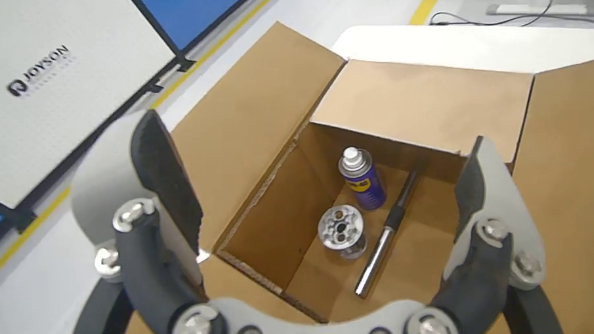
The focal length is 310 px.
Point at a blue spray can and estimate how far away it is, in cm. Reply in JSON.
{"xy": [363, 185], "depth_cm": 39.9}
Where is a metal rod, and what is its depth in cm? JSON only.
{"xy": [387, 227], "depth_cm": 40.9}
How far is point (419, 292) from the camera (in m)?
0.361
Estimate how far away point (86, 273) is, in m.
1.392
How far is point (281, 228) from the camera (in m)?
0.389
